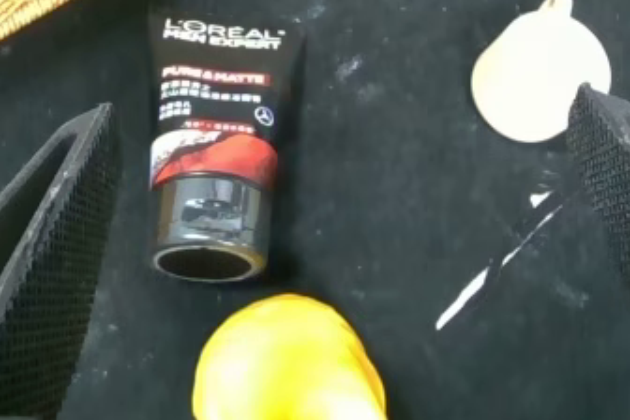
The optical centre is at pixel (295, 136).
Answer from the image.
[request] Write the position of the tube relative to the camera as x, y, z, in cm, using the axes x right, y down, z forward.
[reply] (-3.3, -3.2, 27.3)
